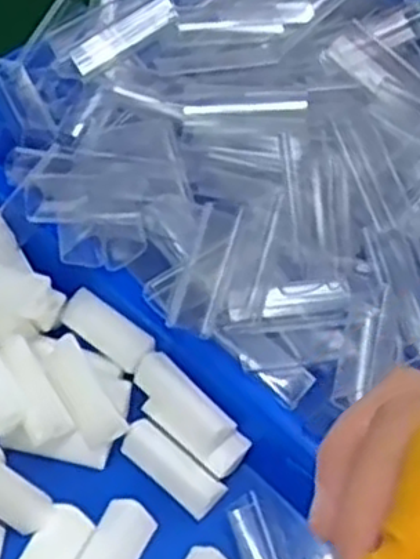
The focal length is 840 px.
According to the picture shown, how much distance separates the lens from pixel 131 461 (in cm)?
35.8

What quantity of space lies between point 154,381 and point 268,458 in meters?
0.058

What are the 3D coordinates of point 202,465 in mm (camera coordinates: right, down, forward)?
(-3, 76, 348)

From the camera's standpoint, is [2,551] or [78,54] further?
[78,54]

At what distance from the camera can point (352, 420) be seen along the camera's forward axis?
0.705 ft

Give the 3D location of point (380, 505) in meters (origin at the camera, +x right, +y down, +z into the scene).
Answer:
(0.038, 0.050, 0.185)

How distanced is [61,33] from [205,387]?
0.201m

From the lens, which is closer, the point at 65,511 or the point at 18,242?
the point at 65,511

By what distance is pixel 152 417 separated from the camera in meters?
0.359

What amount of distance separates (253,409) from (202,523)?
0.050 meters

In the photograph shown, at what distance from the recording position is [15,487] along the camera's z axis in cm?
33.8

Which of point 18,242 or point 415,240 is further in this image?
point 18,242

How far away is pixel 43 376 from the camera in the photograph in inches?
14.05

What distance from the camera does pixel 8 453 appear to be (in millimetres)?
356

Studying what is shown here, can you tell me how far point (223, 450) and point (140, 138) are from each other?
162mm

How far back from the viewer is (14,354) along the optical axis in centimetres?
35.6

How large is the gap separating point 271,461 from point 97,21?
0.236 metres

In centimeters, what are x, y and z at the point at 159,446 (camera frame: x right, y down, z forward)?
(-2.0, 6.8, 34.9)

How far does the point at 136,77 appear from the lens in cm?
41.9

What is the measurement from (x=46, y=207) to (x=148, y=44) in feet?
0.316

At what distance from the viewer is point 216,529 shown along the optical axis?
345mm
